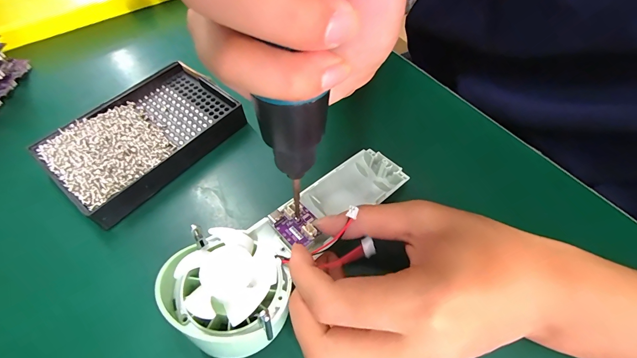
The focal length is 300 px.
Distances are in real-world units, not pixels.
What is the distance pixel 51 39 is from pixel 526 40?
468mm

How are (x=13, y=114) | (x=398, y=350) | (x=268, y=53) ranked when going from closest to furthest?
(x=268, y=53) → (x=398, y=350) → (x=13, y=114)

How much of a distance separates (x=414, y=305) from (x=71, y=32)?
440 mm

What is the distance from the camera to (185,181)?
0.24 m

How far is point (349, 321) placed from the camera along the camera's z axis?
0.421 ft

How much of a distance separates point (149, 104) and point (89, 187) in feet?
0.30

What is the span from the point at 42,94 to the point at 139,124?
0.13 metres

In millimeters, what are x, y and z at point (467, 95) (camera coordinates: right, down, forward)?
(145, -81, 295)

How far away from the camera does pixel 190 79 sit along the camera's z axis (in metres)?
0.28

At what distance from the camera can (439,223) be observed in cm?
15.5

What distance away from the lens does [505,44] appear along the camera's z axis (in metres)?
0.26

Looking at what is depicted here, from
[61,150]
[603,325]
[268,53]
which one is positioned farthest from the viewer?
[61,150]

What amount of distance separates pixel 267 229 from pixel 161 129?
5.12 inches

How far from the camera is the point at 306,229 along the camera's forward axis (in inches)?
7.35

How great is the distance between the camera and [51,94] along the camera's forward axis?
0.29 metres

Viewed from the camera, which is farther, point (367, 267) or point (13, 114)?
point (13, 114)

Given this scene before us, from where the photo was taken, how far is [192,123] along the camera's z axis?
0.26 meters

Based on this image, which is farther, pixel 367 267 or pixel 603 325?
pixel 367 267

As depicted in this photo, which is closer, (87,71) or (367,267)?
(367,267)

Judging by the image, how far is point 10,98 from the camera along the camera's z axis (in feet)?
0.92

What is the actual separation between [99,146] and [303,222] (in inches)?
6.59

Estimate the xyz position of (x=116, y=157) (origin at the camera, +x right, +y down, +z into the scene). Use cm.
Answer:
(-14.8, -1.5, 22.3)

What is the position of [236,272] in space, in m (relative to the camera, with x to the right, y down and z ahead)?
(-0.042, 0.047, 0.153)
